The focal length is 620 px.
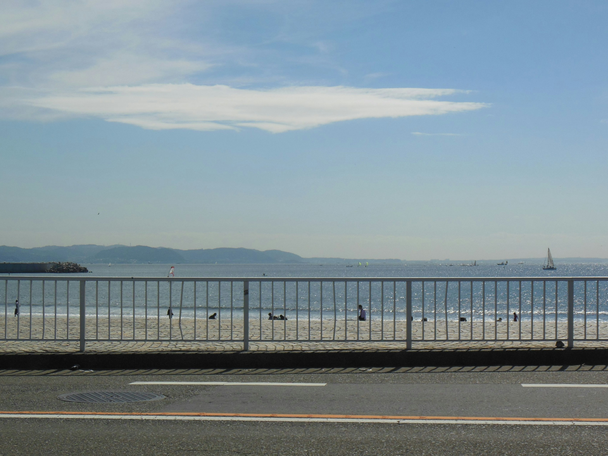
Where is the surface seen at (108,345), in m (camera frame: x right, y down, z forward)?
(-3.32, 2.00, 10.52)

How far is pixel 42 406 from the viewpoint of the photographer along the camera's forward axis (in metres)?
6.52

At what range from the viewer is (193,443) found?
5.13m

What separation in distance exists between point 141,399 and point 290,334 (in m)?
5.00

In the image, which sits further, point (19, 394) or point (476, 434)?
point (19, 394)

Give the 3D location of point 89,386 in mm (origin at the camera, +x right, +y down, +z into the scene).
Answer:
(-2663, 1966, 7689)

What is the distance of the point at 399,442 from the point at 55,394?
13.8 feet

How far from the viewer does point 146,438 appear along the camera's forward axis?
17.3 ft

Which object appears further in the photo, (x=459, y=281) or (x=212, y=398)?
(x=459, y=281)

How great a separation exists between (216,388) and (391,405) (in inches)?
87.9

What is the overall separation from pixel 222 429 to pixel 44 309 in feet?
17.8

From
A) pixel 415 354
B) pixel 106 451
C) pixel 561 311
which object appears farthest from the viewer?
pixel 561 311

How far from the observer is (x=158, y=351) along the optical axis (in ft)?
30.7

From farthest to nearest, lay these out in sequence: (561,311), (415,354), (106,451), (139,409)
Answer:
(561,311)
(415,354)
(139,409)
(106,451)

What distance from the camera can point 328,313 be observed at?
154 ft

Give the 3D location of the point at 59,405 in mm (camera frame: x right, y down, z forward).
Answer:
(-2609, 1893, 6611)

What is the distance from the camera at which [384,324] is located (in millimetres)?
14130

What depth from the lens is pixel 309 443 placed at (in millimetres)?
5094

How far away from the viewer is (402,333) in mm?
11888

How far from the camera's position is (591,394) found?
6.86 meters

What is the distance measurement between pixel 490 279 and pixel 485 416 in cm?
415

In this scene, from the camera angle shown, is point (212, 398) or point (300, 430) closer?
point (300, 430)

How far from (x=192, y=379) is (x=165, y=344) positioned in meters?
2.52
